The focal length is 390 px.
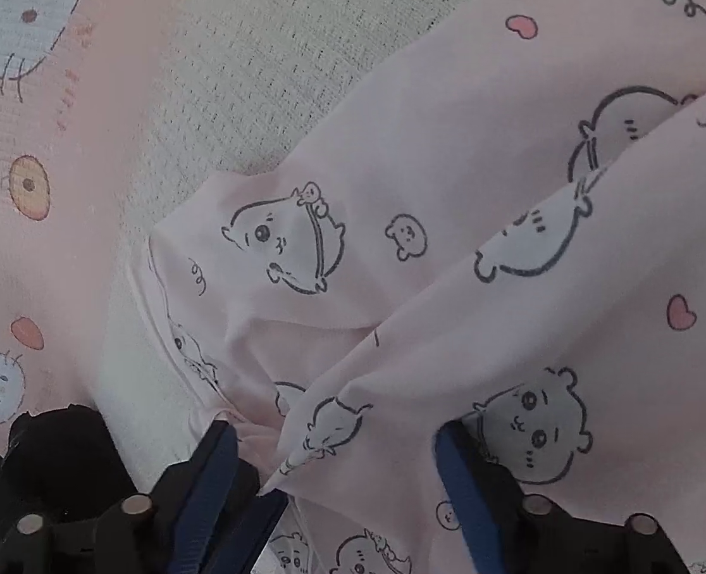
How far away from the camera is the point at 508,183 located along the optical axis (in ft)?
0.347

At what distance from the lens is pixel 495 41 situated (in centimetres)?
9.5

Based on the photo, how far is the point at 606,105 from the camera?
0.083 m

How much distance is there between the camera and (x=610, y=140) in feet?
0.281

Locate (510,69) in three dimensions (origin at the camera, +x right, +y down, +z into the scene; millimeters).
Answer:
(45, -64, 94)

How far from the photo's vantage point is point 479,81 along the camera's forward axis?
10.0 cm

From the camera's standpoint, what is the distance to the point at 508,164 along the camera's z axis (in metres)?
0.104

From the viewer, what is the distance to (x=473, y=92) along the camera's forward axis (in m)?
0.101

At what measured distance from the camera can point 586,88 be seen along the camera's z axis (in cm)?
8.5

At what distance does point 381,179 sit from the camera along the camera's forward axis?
128mm

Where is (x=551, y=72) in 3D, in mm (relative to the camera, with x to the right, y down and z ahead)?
(56, -62, 88)

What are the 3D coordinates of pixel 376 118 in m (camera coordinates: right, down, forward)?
(0.008, -0.057, 0.124)
